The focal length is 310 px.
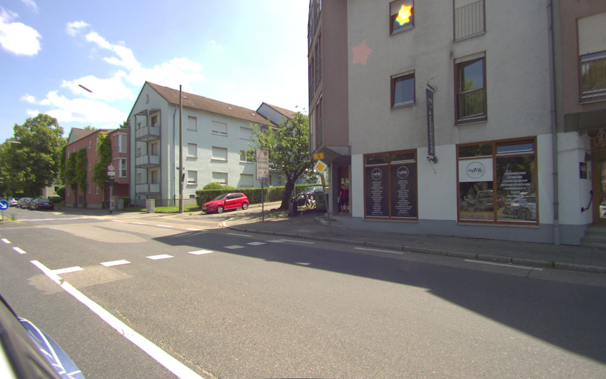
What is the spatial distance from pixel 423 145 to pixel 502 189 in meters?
2.80

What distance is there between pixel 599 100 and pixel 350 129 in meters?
7.53

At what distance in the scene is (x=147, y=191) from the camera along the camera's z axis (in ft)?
99.8

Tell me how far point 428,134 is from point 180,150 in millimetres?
26293

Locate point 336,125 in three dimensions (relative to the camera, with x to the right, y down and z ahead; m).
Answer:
(1.61, -2.55, 13.20)

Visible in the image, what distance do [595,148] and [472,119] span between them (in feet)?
11.2

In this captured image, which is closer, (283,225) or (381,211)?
(381,211)

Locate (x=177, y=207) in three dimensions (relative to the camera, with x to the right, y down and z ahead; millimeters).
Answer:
(-11016, 1687, 28781)

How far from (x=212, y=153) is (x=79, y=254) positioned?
27.5 metres

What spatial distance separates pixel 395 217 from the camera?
12.0m

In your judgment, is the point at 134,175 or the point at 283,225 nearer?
the point at 283,225

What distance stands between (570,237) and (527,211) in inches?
51.5

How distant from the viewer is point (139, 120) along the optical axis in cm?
3484

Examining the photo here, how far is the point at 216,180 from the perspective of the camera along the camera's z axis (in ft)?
115

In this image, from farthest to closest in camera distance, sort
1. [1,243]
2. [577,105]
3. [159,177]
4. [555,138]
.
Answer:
[159,177]
[1,243]
[555,138]
[577,105]

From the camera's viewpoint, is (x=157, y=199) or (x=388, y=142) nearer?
(x=388, y=142)

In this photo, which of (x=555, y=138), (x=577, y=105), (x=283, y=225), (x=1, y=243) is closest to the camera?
(x=577, y=105)

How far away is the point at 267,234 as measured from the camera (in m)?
12.7

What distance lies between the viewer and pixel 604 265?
6379 millimetres

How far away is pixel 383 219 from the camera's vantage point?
12.2 meters

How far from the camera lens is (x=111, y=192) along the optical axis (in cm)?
3802

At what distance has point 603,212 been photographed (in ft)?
30.3

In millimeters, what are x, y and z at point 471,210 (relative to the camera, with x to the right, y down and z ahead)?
(5805, 705, 10539)
